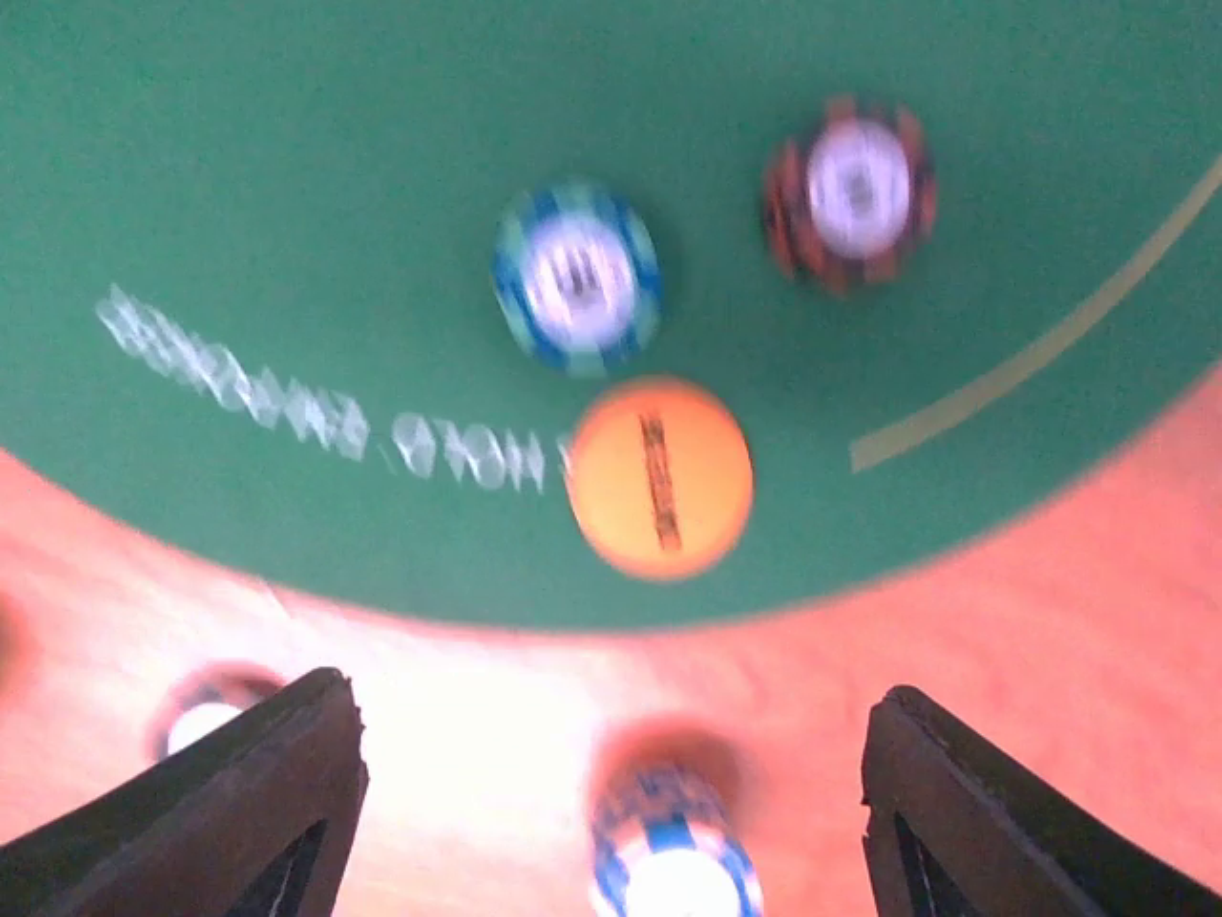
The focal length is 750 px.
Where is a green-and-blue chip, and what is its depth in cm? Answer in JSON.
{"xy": [575, 266], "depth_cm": 18.3}
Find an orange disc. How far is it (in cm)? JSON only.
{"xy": [659, 459], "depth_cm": 19.8}
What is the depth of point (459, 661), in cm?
20.7
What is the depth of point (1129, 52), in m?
0.196
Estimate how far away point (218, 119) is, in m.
0.190
